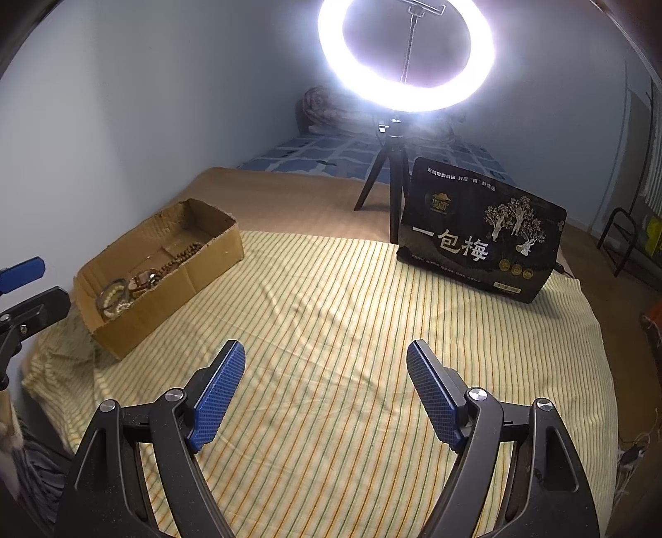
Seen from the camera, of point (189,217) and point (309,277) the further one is point (189,217).
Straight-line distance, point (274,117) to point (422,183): 866 mm.
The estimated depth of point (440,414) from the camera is 71 mm.
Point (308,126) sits 1151 mm from the camera.
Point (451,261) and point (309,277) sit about 198 mm from each other.
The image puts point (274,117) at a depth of 899 mm.
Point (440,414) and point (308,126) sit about 1356 mm from each other.
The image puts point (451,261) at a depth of 323 mm.
